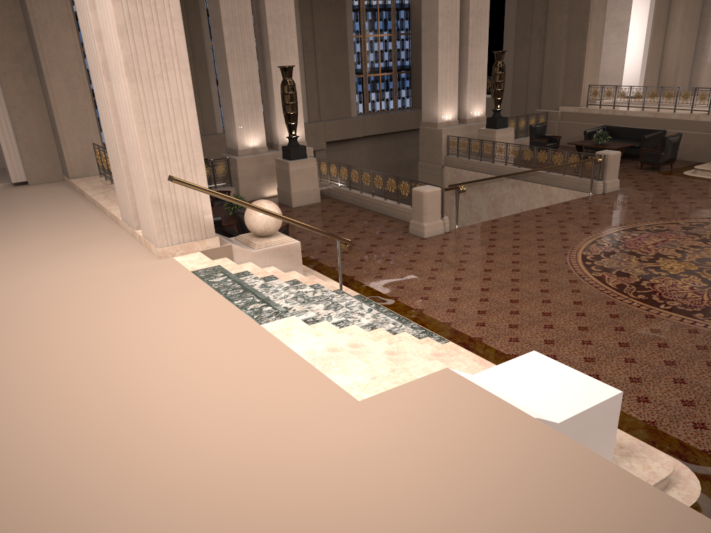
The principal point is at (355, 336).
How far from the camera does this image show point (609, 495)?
3120 millimetres

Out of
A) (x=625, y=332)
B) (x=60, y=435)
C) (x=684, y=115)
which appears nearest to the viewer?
(x=60, y=435)

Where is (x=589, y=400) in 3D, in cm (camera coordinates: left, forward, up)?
(-161, 421, -44)

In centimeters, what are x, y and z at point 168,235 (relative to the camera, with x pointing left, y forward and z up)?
(217, 709, 117)

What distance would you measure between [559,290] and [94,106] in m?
9.51

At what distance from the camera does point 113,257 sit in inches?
286

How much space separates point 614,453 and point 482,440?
1722mm

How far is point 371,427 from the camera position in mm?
3779

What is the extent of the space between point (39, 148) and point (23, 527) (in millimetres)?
10628

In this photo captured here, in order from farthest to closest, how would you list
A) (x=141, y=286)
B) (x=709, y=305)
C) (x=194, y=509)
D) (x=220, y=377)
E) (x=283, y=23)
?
(x=283, y=23), (x=709, y=305), (x=141, y=286), (x=220, y=377), (x=194, y=509)

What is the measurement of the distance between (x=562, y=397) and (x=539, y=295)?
13.2 feet

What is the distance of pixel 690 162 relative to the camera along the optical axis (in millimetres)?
15487

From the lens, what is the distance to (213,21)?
42.8ft

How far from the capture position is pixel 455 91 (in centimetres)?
1647

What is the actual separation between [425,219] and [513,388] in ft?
21.7

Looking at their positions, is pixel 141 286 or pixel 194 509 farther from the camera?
pixel 141 286

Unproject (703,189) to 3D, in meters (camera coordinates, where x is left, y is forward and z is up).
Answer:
(-7.31, 12.86, 3.10)

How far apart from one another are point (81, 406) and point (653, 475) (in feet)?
13.5

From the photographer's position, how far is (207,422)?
392 cm

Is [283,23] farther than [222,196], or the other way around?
[283,23]

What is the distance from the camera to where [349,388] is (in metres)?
4.22

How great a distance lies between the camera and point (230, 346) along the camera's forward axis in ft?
16.1

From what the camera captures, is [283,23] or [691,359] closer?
[691,359]
